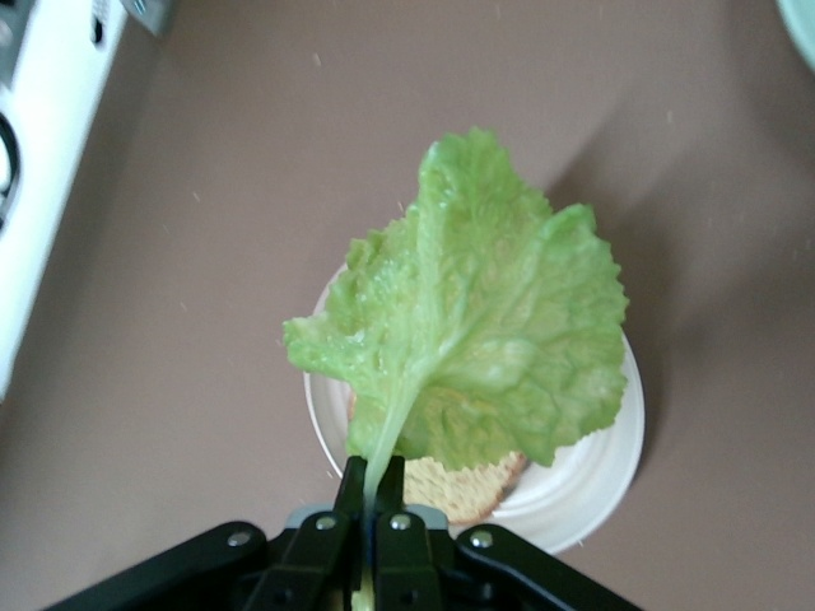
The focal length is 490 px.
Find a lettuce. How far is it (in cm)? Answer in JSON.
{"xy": [467, 323], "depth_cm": 15.4}
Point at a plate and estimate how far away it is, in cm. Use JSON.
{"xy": [558, 503], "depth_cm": 26.8}
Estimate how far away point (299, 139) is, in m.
0.32
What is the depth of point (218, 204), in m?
0.36
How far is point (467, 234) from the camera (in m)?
0.16
